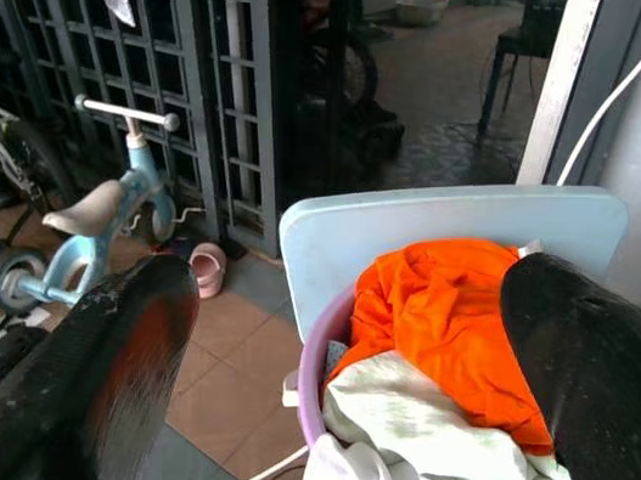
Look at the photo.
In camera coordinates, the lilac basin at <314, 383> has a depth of 38 cm.
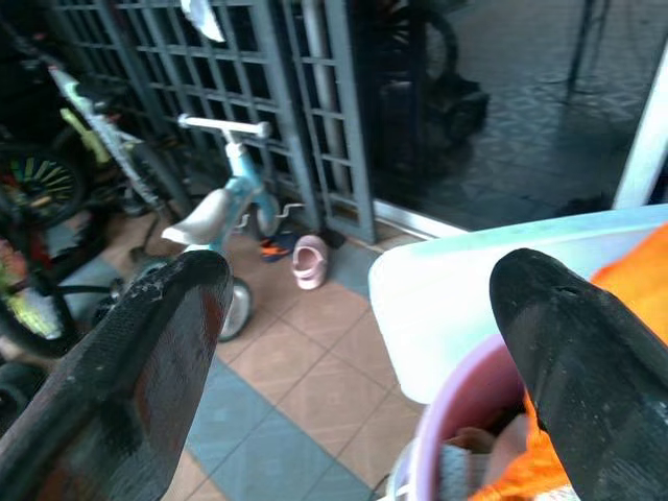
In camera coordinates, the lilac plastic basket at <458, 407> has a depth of 30 cm.
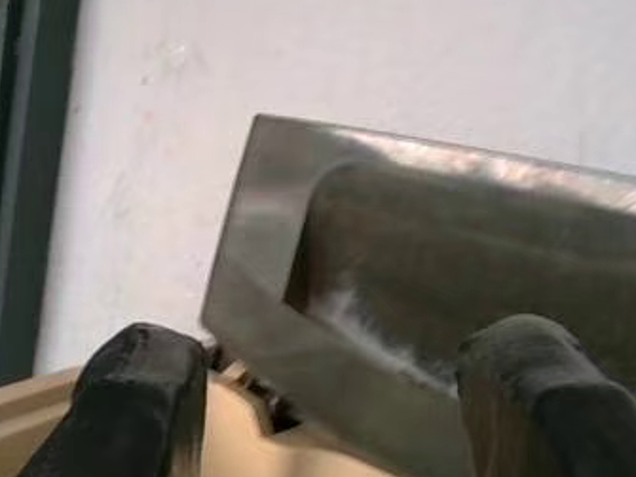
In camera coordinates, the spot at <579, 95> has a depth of 53 cm.
